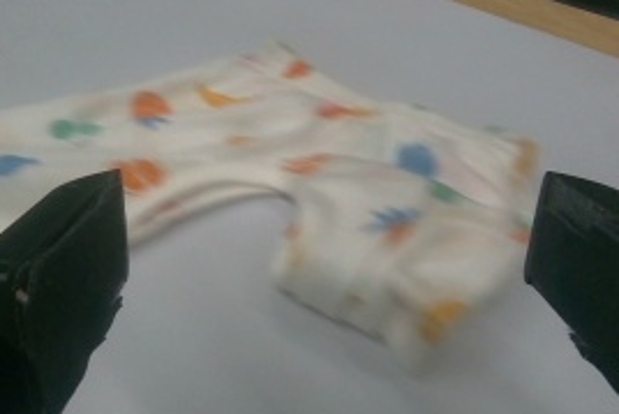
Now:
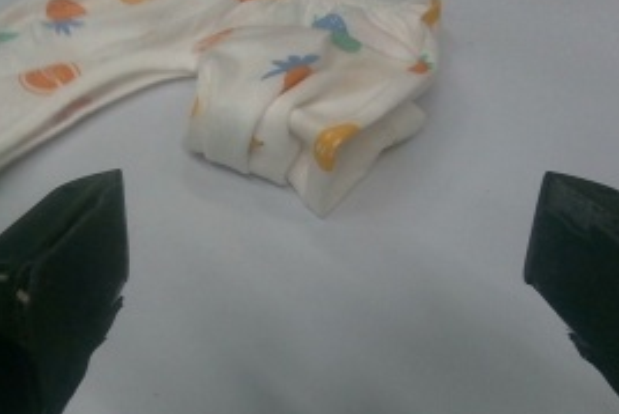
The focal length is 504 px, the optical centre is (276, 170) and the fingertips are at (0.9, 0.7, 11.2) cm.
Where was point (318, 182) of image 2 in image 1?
[417, 348]
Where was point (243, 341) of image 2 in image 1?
out of view
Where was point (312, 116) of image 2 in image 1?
[416, 282]
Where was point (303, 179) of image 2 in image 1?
[400, 340]
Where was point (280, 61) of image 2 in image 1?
[380, 212]
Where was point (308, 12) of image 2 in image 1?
[395, 137]
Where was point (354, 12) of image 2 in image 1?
[442, 144]
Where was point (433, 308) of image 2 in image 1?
out of view
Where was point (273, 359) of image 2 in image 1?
out of view
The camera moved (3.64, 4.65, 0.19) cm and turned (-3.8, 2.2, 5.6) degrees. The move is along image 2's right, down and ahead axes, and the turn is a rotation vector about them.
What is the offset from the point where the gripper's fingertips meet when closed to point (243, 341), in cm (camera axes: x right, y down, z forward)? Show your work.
Same point in image 1: out of view, so can't triangulate
Estimated depth ≈ 17.5 cm
Right of the camera = (x - centre x) · depth / focal length = (243 - 276) · 17.5 / 504 = -1.1 cm
Down from the camera = (y - centre y) · depth / focal length = (341 - 170) · 17.5 / 504 = 5.9 cm
Offset = (right, down, depth) - fingertips = (-1.1, 5.9, 17.5) - (0.9, 0.7, 11.2) = (-2.0, 5.2, 6.3) cm
Between the fingers? no
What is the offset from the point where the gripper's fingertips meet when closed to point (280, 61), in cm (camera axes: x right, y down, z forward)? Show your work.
Same point in image 1: (380, 212)
Lens distortion: small
Corrected for the turn = (380, 212) rotated by (3.8, -2.2, -5.6) degrees = (362, 169)
Disparity in y = 169 - 61 = 108 px
Pixels from centre = 169 - 170 = -1 px
Depth = (focal length · move down - pixels from centre · move ahead) / disparity = (504 · 4.65 - (-1) · 0.19) / 108 = (2343.6 - (-0.19)) / 108 = 2343.79 / 108 = 21.7 cm
Right of the camera = (x - centre x) · depth / focal length = (280 - 276) · 21.7 / 504 = 0.2 cm
Down from the camera = (y - centre y) · depth / focal length = (61 - 170) · 21.7 / 504 = -4.7 cm
Offset = (right, down, depth) - fingertips = (0.2, -4.7, 21.7) - (0.9, 0.7, 11.2) = (-0.7, -5.4, 10.5) cm
Between the fingers? no
